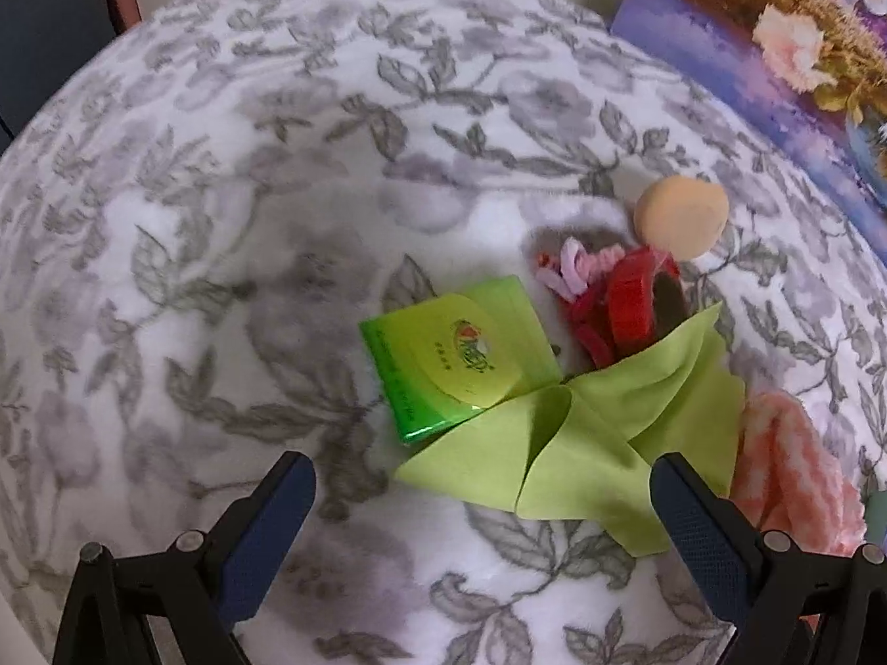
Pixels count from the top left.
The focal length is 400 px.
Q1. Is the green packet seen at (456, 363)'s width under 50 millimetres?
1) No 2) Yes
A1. 1) No

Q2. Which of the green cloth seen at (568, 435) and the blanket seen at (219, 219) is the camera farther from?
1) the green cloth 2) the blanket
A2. 2) the blanket

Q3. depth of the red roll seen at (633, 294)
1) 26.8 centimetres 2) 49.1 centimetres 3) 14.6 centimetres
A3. 3) 14.6 centimetres

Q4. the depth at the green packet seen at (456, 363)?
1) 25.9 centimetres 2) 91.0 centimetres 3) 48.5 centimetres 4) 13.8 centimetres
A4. 4) 13.8 centimetres

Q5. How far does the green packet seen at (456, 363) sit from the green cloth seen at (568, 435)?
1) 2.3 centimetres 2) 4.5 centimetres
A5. 2) 4.5 centimetres

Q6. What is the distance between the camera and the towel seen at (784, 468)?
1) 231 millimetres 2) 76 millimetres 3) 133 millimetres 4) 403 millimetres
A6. 3) 133 millimetres

